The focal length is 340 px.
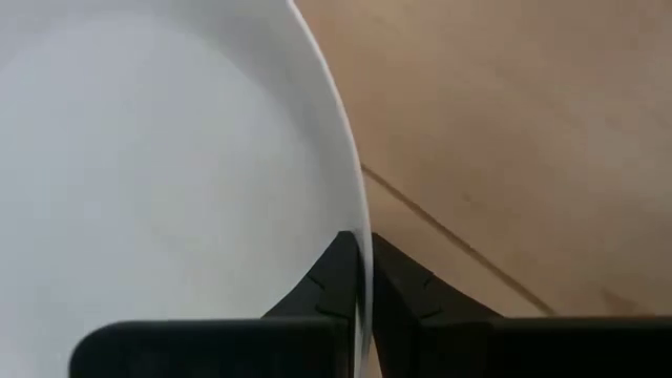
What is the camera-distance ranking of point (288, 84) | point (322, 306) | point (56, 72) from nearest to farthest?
point (322, 306)
point (288, 84)
point (56, 72)

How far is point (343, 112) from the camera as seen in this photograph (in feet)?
0.332

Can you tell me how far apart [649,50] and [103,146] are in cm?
17.1

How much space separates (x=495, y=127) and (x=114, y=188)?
137 millimetres

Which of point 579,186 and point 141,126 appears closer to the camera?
point 579,186

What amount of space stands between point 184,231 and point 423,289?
0.097 meters

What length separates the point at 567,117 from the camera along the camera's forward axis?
0.082 m

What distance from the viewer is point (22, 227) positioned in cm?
14.3

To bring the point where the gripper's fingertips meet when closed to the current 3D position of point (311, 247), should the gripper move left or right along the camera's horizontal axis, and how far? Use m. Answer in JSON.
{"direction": "left", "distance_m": 0.018}

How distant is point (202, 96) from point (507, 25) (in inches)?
3.83

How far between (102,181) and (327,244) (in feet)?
0.311

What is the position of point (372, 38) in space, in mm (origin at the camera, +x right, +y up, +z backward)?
(11, 42, -95)

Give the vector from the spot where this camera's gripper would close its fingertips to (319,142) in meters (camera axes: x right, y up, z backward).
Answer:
(-0.015, 0.033, 0.000)

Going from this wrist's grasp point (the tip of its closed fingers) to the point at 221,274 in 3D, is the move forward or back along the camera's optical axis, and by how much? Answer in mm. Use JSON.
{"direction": "forward", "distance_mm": 19}

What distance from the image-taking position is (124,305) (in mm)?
140

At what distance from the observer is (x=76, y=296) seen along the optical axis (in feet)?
0.469

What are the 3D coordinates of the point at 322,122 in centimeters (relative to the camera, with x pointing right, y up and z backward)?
(-0.3, 2.1, -10.7)

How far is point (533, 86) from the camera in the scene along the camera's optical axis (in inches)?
3.30

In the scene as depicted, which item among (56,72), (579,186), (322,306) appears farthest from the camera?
(56,72)

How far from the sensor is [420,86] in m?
0.093

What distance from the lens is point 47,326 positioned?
145mm

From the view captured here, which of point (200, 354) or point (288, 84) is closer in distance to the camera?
point (200, 354)

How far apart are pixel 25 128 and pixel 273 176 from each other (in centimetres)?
10.7

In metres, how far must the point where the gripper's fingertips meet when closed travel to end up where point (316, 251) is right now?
0.018

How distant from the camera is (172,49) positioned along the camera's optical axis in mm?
121

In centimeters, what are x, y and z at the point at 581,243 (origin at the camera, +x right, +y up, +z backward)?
(6.1, -1.3, -8.4)

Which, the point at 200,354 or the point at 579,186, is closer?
the point at 200,354
